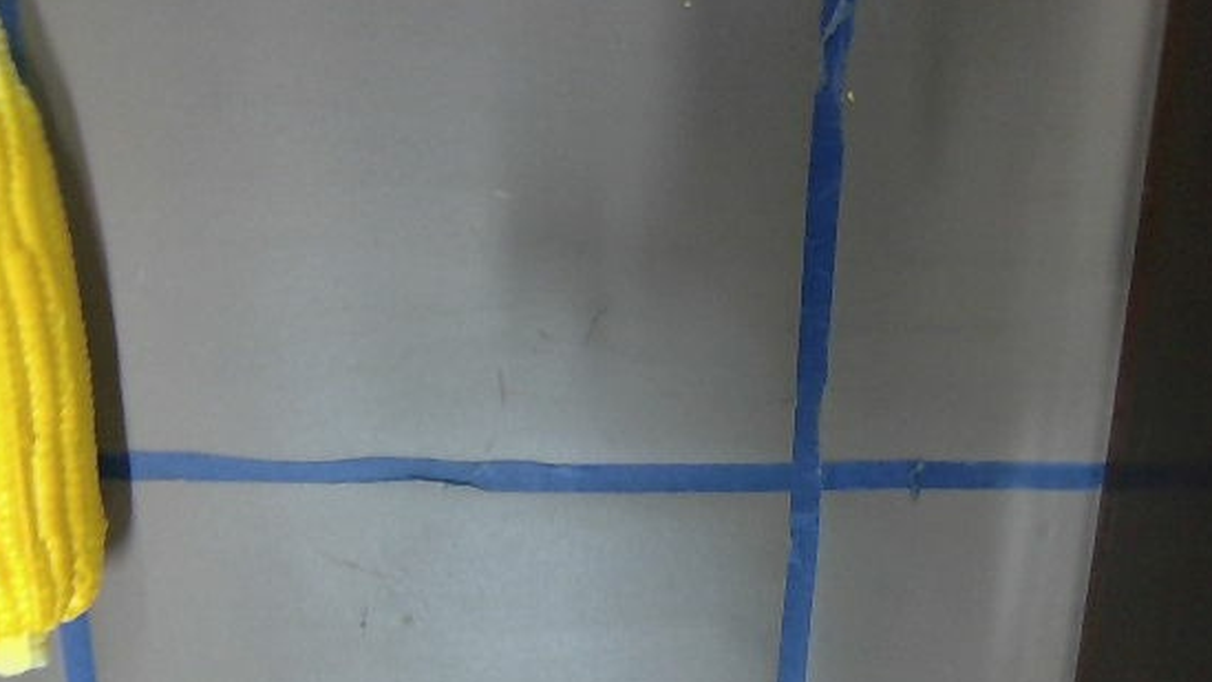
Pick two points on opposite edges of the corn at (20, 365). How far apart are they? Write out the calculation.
True size ~ 17.0 cm
Edge pixels: (20, 82), (20, 672)
Size in the image = 672 - 82 = 590 px
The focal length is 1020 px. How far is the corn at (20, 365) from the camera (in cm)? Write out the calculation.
Distance from the camera = focal length * true size / size in the image = 1020 * 17.0 / 590 = 29.4 cm
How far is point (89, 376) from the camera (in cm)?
30.2
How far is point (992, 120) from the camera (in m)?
0.310
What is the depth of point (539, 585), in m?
0.345
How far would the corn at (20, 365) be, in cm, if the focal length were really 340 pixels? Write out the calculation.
Distance from the camera = focal length * true size / size in the image = 340 * 17.0 / 590 = 9.8 cm
